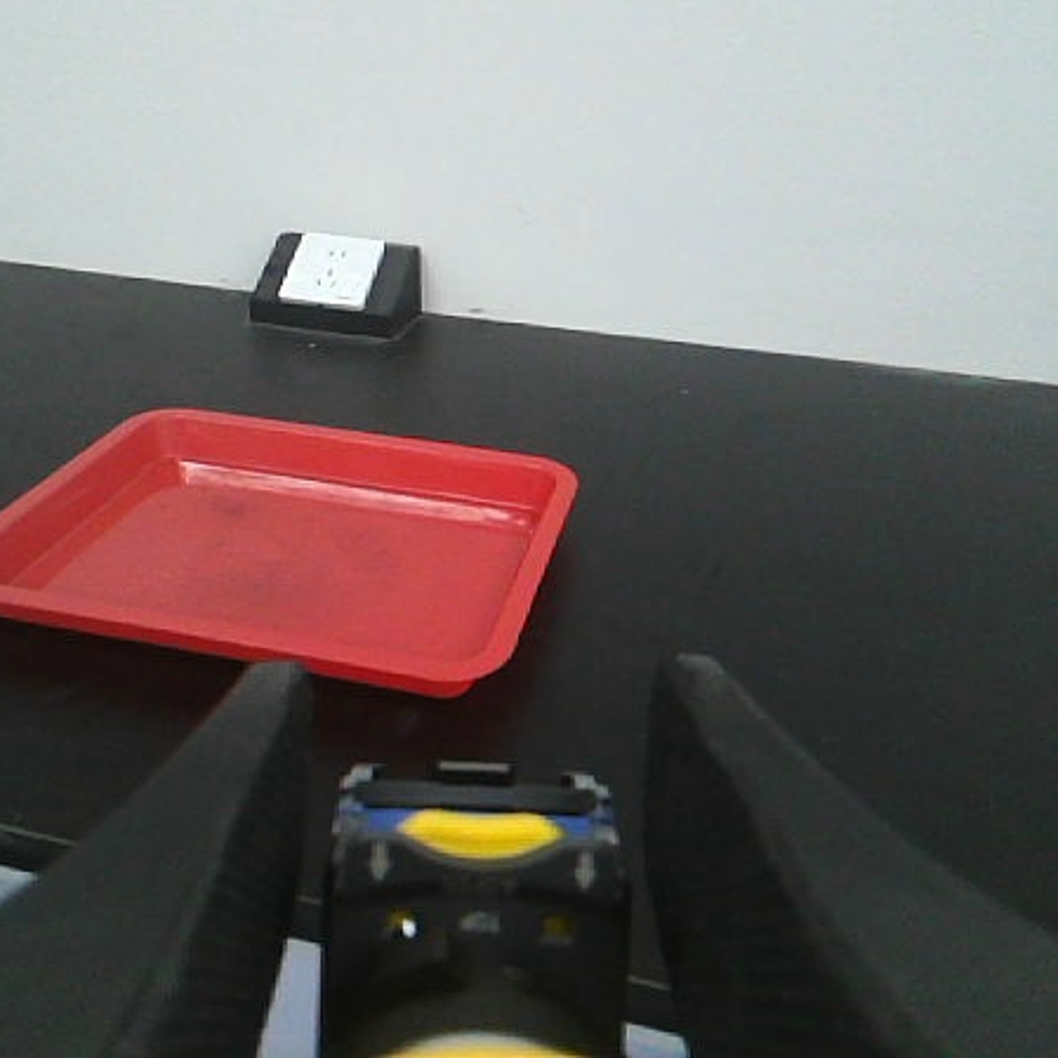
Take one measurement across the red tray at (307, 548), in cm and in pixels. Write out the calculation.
Physical size ≈ 32.8 cm
Opposite edges: (14, 503), (536, 584)
Apparent size = √((536 − 14)² + (584 − 503)²) = 528 px
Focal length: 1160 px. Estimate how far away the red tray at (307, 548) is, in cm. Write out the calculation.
Depth = focal length × physical size ÷ apparent size = 1160 × 32.8 ÷ 528 = 72.1 cm
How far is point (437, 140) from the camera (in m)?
1.111
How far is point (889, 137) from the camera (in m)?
1.007
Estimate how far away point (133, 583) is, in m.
0.700
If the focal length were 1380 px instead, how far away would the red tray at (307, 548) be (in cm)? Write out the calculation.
Depth = focal length × physical size ÷ apparent size = 1380 × 32.8 ÷ 528 = 85.7 cm
